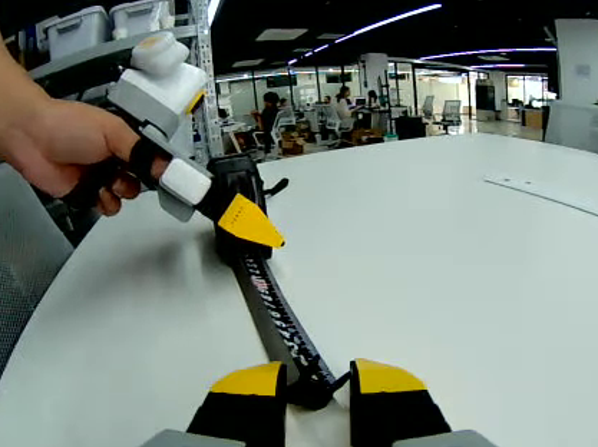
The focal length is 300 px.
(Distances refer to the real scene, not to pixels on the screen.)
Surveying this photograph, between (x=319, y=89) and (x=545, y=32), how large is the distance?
4.496 m

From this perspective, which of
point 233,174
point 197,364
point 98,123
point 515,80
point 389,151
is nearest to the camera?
point 197,364

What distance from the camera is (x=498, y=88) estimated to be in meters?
4.454

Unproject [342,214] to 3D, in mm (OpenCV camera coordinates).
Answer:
(47, -10, 328)

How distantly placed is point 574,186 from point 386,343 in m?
0.417

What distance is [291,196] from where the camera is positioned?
1.348 feet

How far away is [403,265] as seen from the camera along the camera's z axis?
0.211 m

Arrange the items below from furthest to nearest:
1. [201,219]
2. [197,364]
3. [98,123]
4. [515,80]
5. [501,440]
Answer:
[515,80], [201,219], [98,123], [197,364], [501,440]

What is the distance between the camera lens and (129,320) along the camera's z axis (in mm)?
185

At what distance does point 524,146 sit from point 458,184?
47.9cm

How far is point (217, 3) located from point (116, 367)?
4149 mm

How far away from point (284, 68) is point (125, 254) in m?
5.592

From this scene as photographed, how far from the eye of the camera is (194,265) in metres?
0.255

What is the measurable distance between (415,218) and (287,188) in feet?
0.723

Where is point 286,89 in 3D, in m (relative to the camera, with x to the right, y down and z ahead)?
(-0.265, -2.450, 5.175)

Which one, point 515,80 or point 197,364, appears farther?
point 515,80

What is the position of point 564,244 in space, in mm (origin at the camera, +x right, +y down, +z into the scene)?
(231, 20, 189)

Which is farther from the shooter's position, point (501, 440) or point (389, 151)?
point (389, 151)

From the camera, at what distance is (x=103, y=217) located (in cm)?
46.8

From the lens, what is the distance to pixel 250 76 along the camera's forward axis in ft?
16.651

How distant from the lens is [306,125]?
16.635ft

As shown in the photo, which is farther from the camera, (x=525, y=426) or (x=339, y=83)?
(x=339, y=83)

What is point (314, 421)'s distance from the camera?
10.7 centimetres
